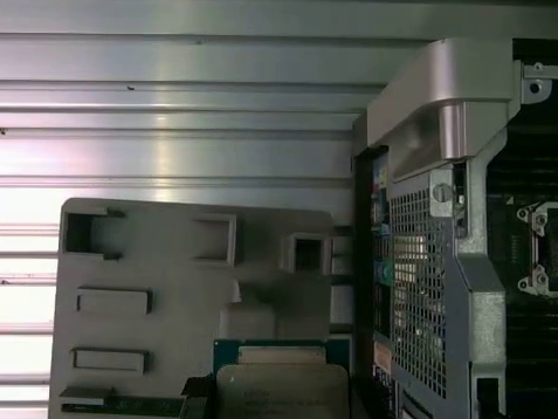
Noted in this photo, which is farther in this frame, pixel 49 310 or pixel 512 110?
pixel 49 310

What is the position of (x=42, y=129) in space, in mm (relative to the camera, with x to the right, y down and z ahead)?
(-194, -66, 369)

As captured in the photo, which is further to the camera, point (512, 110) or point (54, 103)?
point (54, 103)

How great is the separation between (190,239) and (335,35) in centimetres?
20.8

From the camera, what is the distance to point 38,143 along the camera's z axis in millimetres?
366

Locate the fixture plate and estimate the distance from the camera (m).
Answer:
(186, 306), 0.362 m

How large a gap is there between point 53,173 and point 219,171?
5.31 inches

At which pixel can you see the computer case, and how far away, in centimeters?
(431, 283), 25.9 centimeters

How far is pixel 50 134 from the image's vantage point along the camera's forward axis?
370 millimetres

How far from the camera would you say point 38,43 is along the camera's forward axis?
14.63 inches

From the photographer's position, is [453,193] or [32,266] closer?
[453,193]

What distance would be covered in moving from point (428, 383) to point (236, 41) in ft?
0.96

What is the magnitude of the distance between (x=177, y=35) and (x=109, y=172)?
0.415 ft

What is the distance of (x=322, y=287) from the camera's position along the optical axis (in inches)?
14.66

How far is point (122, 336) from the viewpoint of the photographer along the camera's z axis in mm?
354

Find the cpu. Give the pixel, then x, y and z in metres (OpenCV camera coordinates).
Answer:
[281,416], at (0.001, 0.065, 0.143)

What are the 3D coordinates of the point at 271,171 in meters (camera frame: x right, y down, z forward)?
(-0.006, -0.031, 0.380)

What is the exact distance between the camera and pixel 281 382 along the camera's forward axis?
0.473ft

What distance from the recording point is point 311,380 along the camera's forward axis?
0.475 feet

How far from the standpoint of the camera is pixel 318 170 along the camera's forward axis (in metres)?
0.38
